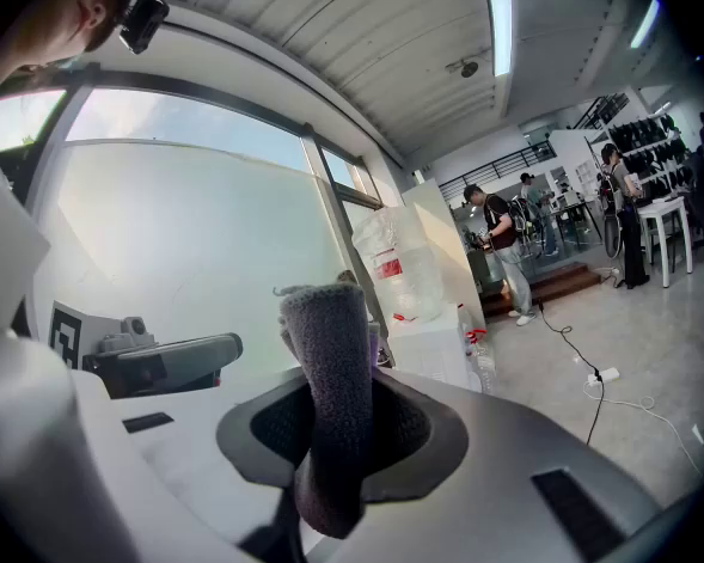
What depth would a depth sensor at the camera report for the spot at pixel 197,265? 23.8 inches.
Report the depth value at the spot at pixel 414,319. 28.1 inches.
Find the distance between the folded grey-purple cloth at 330,398 and the camera. 2.8 inches.
Please give distance of the folded grey-purple cloth at 330,398 from the spot at pixel 300,274. 39.4 inches.
does the spot at pixel 442,124 sit closer to the lens than the spot at pixel 300,274 does
Return a boolean. False
what is distance of the spot at pixel 221,317 to the camera 25.1 inches.
